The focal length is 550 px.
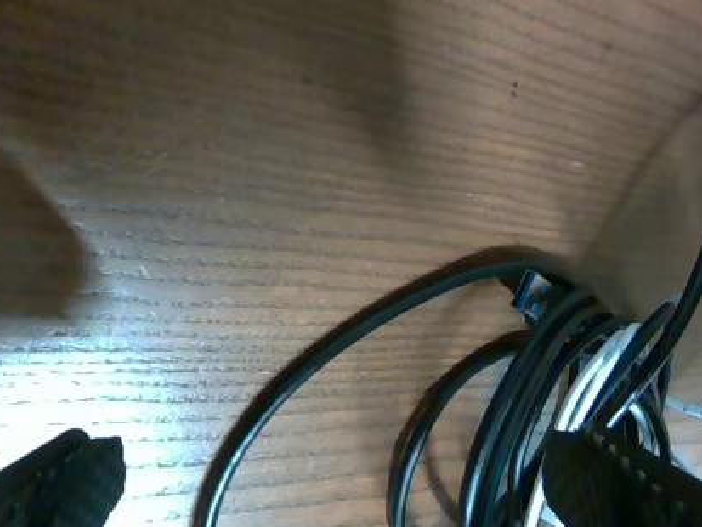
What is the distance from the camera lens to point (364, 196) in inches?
5.49

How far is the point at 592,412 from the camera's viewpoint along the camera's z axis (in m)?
0.185

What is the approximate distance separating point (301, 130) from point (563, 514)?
0.092 metres

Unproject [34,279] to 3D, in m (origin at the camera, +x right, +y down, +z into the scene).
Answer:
(-0.062, 0.003, 0.106)

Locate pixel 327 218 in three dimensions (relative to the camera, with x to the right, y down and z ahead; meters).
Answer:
(-0.006, -0.011, 0.136)

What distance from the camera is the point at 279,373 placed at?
14.2cm

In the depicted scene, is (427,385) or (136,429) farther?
(427,385)

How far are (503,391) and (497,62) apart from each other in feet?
0.328

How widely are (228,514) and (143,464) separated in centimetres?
3.1

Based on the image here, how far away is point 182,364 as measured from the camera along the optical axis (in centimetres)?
12.8

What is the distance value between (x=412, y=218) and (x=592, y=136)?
0.234 feet

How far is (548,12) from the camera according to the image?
6.00 inches

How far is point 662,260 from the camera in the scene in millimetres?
218

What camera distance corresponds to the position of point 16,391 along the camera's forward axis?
0.110m

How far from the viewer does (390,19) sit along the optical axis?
129 millimetres

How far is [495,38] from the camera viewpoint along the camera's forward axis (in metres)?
0.146

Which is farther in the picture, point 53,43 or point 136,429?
point 136,429

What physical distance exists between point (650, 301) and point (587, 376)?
0.220ft

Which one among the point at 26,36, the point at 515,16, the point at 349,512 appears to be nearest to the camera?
the point at 26,36

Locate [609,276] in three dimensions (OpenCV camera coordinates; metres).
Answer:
(0.094, 0.005, 0.203)

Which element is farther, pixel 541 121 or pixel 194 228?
pixel 541 121

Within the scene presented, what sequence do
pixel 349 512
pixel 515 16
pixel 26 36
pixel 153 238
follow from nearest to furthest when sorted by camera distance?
1. pixel 26 36
2. pixel 153 238
3. pixel 515 16
4. pixel 349 512

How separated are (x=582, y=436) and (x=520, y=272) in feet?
0.309
